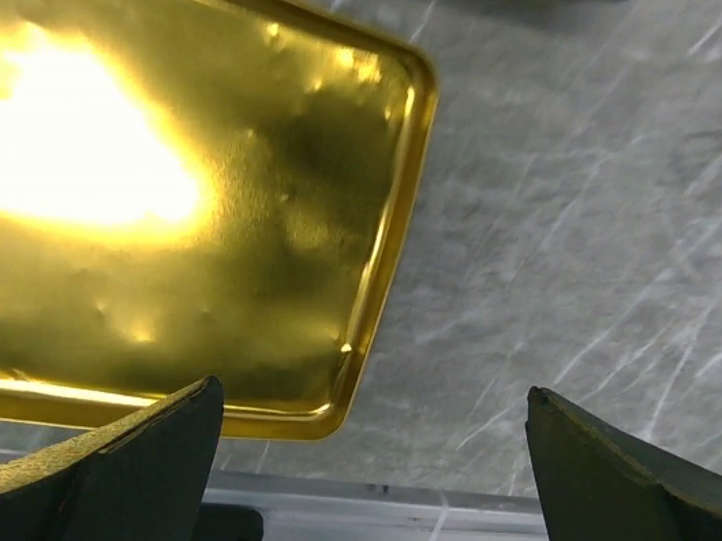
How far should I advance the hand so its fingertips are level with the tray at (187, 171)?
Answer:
0.093 meters.
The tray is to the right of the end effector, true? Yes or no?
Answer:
No.
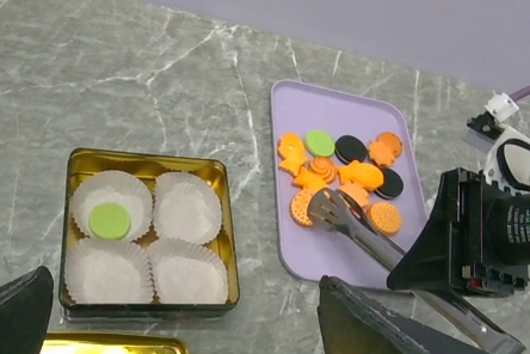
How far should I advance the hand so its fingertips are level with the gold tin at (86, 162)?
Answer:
0.285 meters.
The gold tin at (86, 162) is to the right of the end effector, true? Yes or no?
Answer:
No.
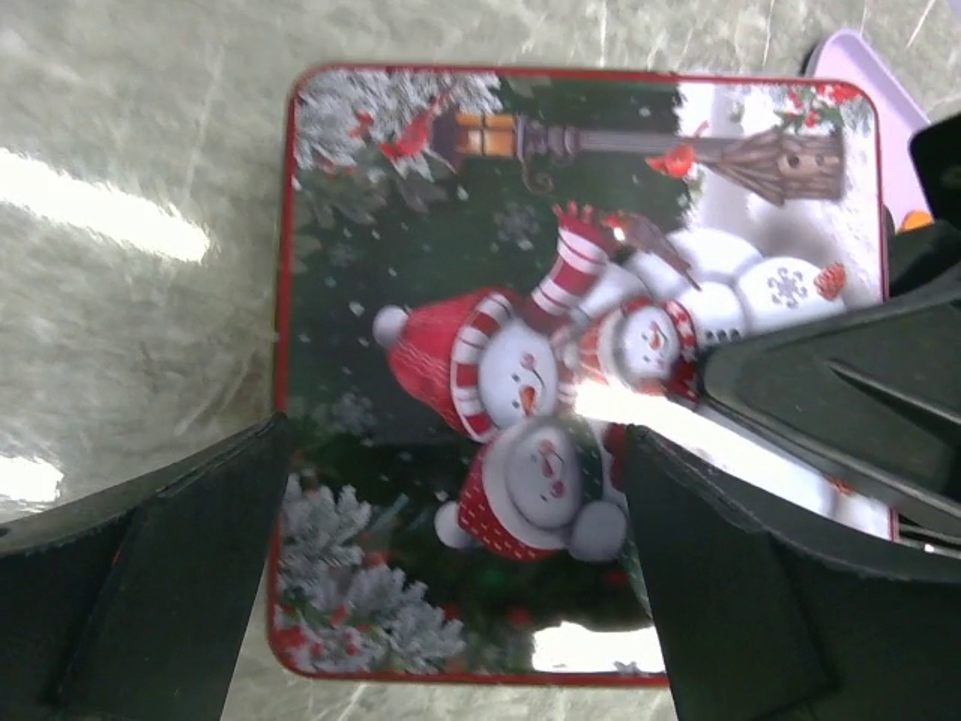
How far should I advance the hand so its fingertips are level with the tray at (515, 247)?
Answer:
0.041 meters.
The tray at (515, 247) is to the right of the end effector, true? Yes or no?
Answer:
Yes.
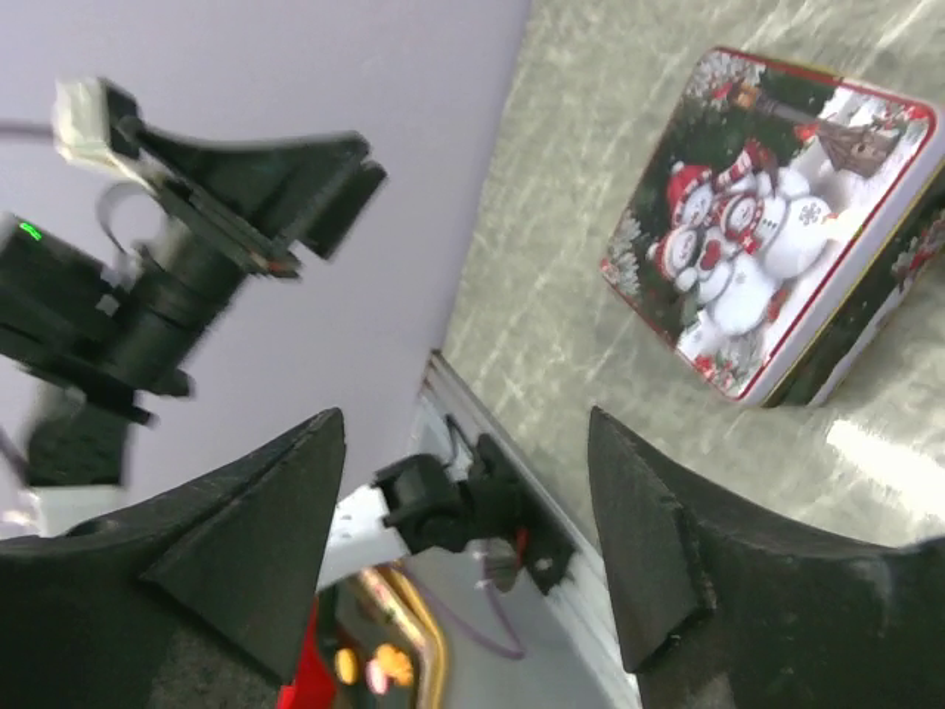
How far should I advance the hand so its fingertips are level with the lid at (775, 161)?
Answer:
0.200 meters.
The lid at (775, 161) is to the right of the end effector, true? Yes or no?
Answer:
Yes.
